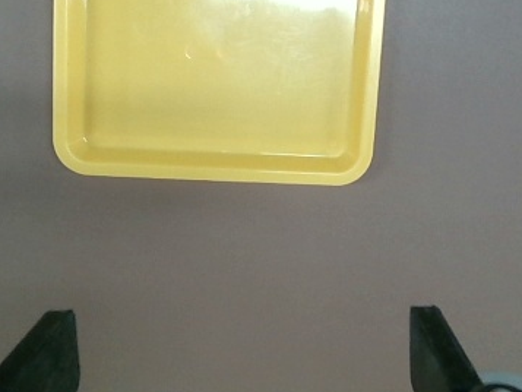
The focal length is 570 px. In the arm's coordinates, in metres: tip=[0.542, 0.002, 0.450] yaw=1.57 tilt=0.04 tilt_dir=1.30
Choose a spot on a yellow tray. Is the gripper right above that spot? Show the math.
Yellow tray: at (212, 171)
Going straight down, the gripper lands at: (252, 114)
Error right in the image ≈ -0.042 m
Error up in the image ≈ -0.056 m
Image right, in the arm's axes = (cos(yaw), sin(yaw)) = (cos(1.57), sin(1.57)) = (0.001, 1.000)
Image up, in the arm's axes = (-sin(yaw), cos(yaw)) = (-1.000, 0.001)
Move = error right · image right + error up · image up = -0.042 · (0.001, 1.000) + (-0.056) · (-1.000, 0.001) = (0.056, -0.042) m
New position = tip + move = (0.542, 0.002) + (0.056, -0.042) = (0.598, -0.040) m
Length of the move = √(0.056² + (-0.042)²) = 0.070 m
Lined up (within 0.02 m)? 0.070 ≥ 0.02, so no
